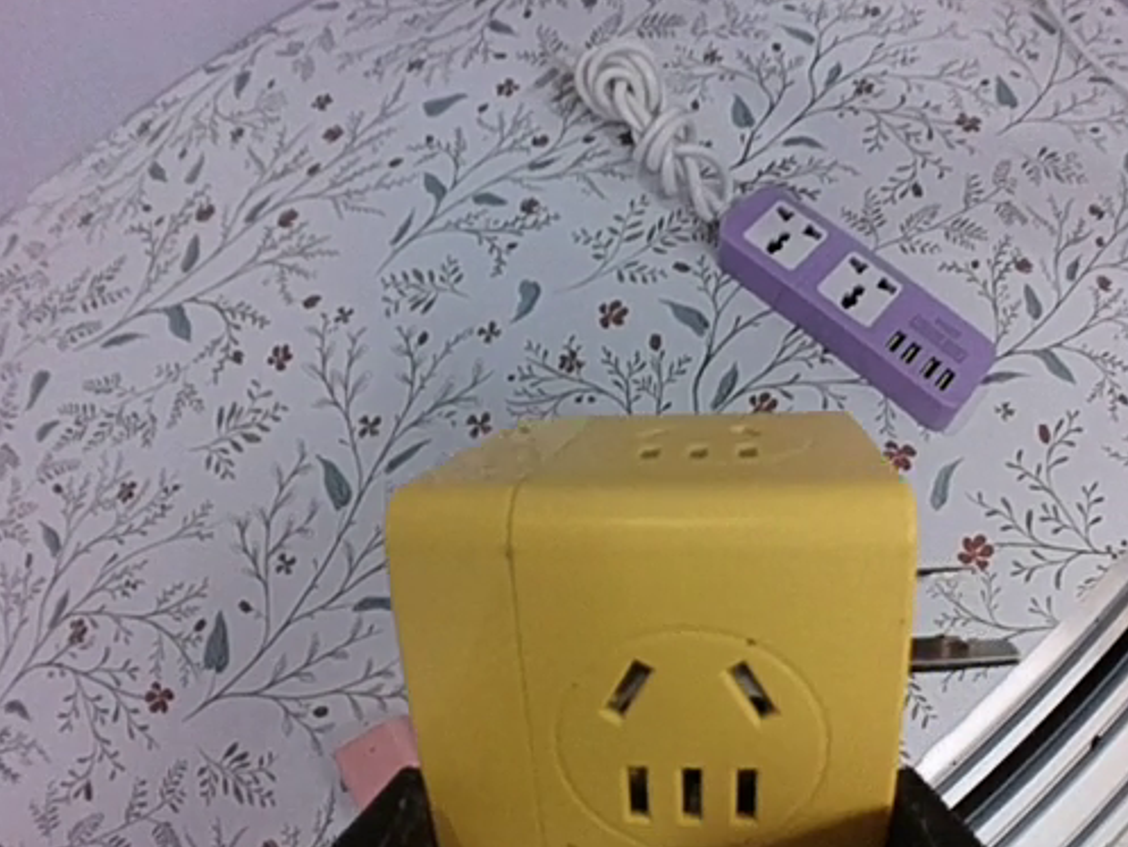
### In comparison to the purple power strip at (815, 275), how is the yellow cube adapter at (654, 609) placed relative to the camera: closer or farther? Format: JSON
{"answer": "closer"}

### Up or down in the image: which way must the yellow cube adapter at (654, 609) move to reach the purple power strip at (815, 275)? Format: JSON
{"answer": "up"}

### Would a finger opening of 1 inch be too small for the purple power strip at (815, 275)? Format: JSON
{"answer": true}

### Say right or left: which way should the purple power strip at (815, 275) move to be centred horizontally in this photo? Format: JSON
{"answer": "left"}

